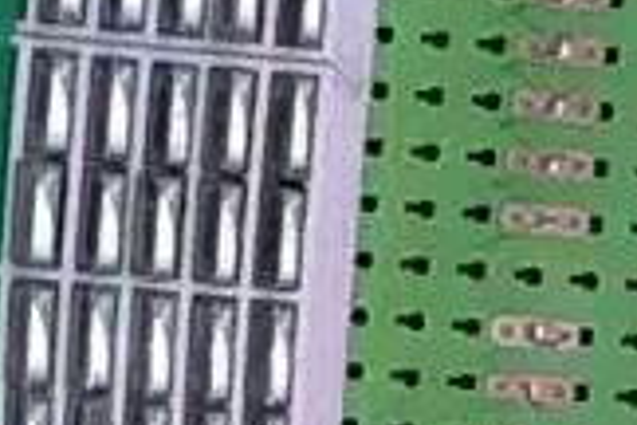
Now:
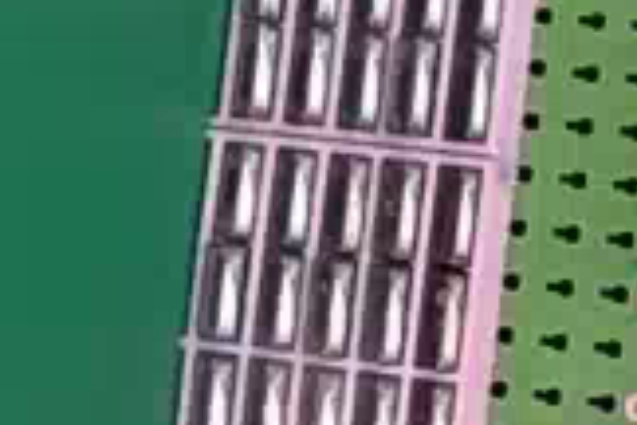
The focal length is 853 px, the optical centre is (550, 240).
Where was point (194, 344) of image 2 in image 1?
[9, 271]
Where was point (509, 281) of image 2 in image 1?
[366, 203]
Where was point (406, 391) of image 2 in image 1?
[245, 312]
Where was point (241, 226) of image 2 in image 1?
[55, 140]
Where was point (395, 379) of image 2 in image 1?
[231, 301]
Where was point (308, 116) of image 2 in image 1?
[126, 21]
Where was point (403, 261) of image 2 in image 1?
[235, 175]
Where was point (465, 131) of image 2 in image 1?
[298, 36]
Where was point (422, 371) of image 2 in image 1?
[261, 291]
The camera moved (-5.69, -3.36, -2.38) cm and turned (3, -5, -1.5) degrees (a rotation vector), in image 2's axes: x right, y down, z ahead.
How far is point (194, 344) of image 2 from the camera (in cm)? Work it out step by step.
Same point in image 1: (9, 271)
Lens distortion: too large to triangulate
Depth ≈ 63.5 cm
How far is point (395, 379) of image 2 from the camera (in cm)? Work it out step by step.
Same point in image 1: (231, 301)
Lens distortion: small
Corrected for the turn = (231, 301) rotated by (-3, 5, 1.5) degrees = (310, 337)
Disparity in x = 310 − 395 = -85 px
Pixels from centre = 310 − 550 = -240 px
Depth = (focal length × move right − pixels from centre × move ahead) / disparity = (853 × (-5.69) − (-240) × (-2.38)) / (-85) = (-4853.57 − 571.2) / (-85) = -5424.77 / (-85) = 63.8 cm
